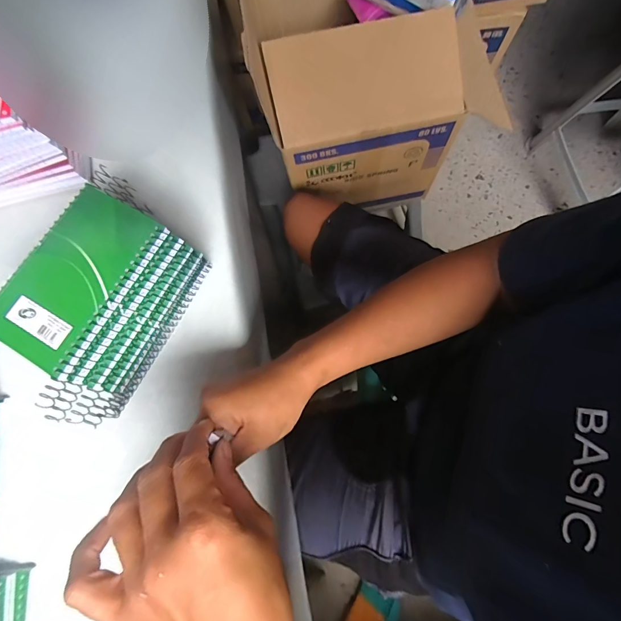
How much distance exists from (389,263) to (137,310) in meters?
0.31

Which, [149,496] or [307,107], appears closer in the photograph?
[149,496]

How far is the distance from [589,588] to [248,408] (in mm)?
210

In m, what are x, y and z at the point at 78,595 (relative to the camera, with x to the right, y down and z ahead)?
(-0.109, 0.134, 0.197)

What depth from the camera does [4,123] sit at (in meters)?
0.29

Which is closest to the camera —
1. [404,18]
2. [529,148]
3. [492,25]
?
[404,18]

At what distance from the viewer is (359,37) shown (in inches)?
17.86

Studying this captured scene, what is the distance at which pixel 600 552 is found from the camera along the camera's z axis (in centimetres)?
17.4

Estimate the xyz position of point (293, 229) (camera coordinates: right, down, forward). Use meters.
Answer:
(-0.024, -0.123, 0.532)

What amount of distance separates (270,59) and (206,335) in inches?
15.05

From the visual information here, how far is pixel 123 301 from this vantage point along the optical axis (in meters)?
0.28

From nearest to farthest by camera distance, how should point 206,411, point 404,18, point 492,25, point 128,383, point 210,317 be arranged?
1. point 206,411
2. point 128,383
3. point 210,317
4. point 404,18
5. point 492,25

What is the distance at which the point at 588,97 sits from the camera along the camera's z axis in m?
0.88

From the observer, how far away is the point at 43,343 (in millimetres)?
280

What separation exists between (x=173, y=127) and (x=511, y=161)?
1.09m

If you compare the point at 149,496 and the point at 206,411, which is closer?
the point at 149,496

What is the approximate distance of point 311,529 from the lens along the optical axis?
46.7cm

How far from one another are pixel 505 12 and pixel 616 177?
0.74 meters

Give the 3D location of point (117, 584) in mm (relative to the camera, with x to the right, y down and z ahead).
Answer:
(-94, 134, 203)

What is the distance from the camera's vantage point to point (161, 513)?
201mm

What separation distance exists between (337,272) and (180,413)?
0.26 meters

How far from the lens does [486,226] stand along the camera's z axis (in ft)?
3.76

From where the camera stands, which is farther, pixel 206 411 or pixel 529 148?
pixel 529 148
